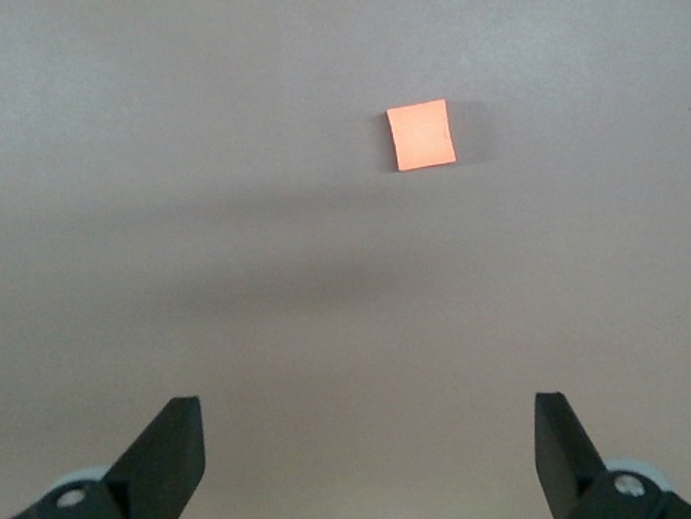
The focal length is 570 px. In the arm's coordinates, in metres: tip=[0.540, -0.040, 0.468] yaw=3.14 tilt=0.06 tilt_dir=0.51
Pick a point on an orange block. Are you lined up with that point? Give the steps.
Orange block: pixel (421, 136)
Spot straight below the gripper: (413, 189)
Offset right in the picture ≈ 0.010 m
Offset up in the picture ≈ 0.060 m
Picture right, in the arm's axes = (cos(yaw), sin(yaw)) = (cos(3.14), sin(3.14)) = (-1.000, 0.002)
Picture up, in the arm's axes = (-sin(yaw), cos(yaw)) = (-0.002, -1.000)
Move = offset right × picture right + offset up × picture up = 0.010 × (-1.000, 0.002) + 0.060 × (-0.002, -1.000) = (-0.010, -0.060) m
New position = tip + move = (0.540, -0.040) + (-0.010, -0.060) = (0.530, -0.100) m
Length of the move = √((-0.010)² + (-0.060)²) = 0.061 m
Lined up (within 0.02 m)? 0.061 ≥ 0.02, so no
